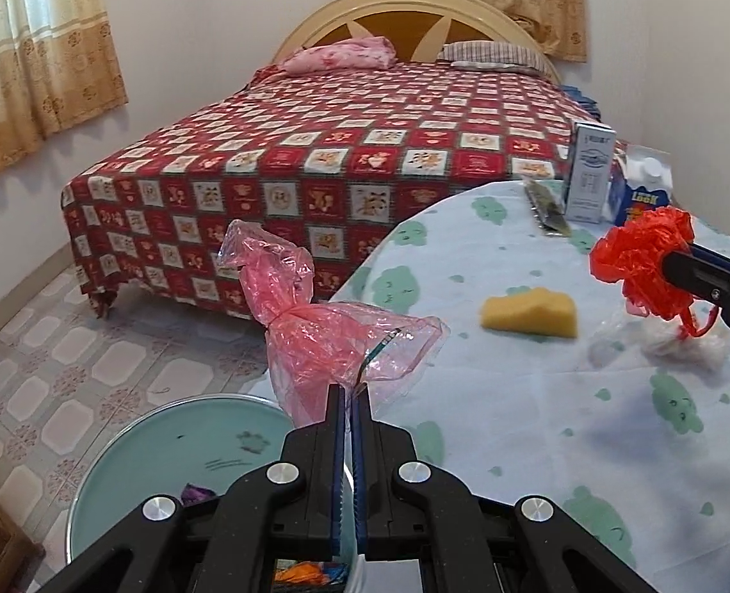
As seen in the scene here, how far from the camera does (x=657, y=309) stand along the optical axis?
17.8cm

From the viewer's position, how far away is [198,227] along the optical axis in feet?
2.954

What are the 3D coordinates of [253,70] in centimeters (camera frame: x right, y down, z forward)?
(-80.8, -167.7, 250.6)

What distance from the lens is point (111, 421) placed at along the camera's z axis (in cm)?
95.2

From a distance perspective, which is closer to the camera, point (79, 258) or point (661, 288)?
point (661, 288)

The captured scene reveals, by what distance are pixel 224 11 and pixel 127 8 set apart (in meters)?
0.825

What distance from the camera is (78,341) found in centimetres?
123.1

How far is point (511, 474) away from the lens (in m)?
0.206

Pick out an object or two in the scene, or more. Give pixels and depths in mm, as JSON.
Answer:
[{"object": "crumpled translucent pink plastic bag", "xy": [300, 326], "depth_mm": 144}, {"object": "yellow sponge block", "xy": [530, 313], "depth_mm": 301}]

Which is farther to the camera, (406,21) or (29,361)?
(406,21)

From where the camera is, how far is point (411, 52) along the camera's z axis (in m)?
2.176

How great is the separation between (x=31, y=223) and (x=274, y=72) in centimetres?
162.3

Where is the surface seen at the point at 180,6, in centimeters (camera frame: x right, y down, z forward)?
(-126.4, -205.3, 199.1)

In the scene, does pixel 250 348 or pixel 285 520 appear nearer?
pixel 285 520

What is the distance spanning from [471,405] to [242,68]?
3.037 metres

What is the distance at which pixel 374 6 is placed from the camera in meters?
2.036

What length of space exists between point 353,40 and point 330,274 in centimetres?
197.2

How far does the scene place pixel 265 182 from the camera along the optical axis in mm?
767
